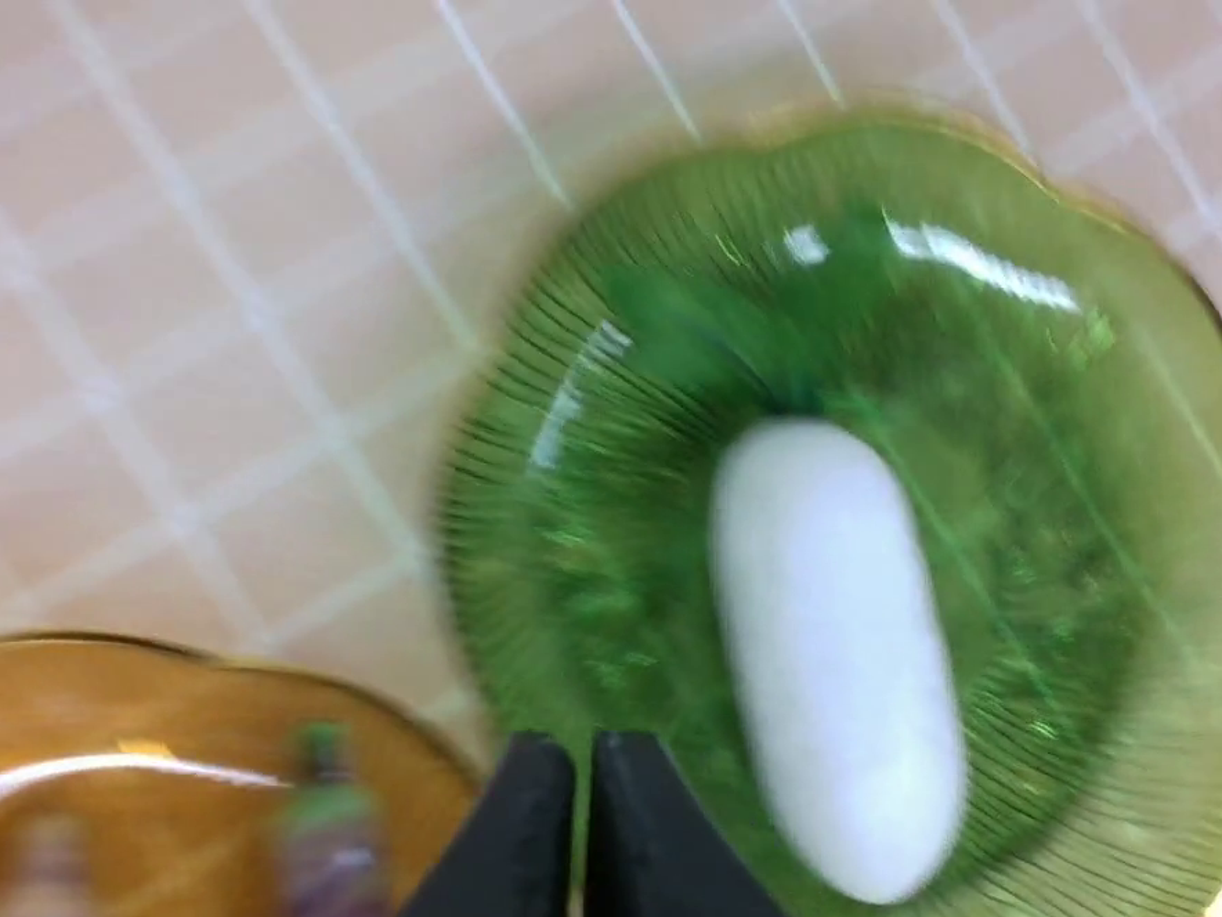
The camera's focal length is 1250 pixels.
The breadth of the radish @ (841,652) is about 5.1 centimetres.
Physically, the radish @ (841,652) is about 12.0 centimetres in length.
